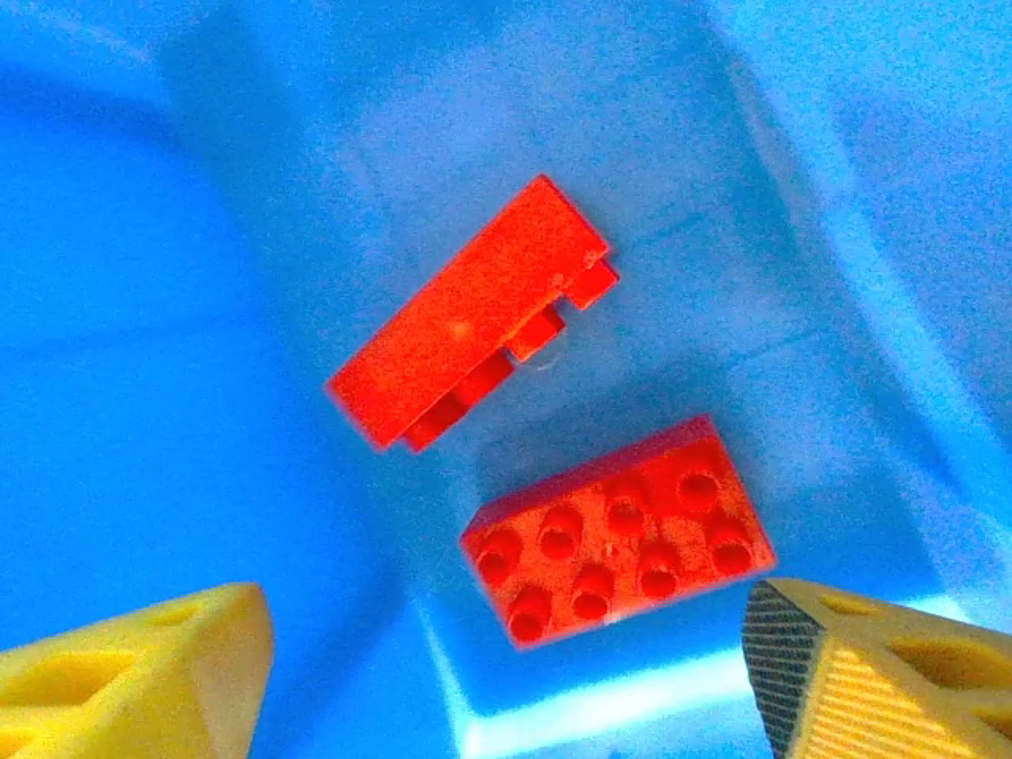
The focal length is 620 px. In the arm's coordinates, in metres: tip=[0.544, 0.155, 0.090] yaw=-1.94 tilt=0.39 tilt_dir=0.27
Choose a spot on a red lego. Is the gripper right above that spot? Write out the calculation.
Red lego: at (649, 525)
Where the gripper would land: (560, 505)
Offset right in the image ≈ 0.019 m
Offset up in the image ≈ -0.003 m
Image right, in the arm's axes = (cos(yaw), sin(yaw)) = (cos(-1.94), sin(-1.94)) = (-0.361, -0.933)
Image up, in the arm's axes = (-sin(yaw), cos(yaw)) = (0.933, -0.361)
Move = offset right · image right + offset up · image up = 0.019 · (-0.361, -0.933) + (-0.003) · (0.933, -0.361) = (-0.010, -0.017) m
Target = tip + move = (0.544, 0.155) + (-0.010, -0.017) = (0.534, 0.138) m
Length of the move = √((-0.010)² + (-0.017)²) = 0.01972 m
Lined up (within 0.02 m)? 0.01972 < 0.02, so yes
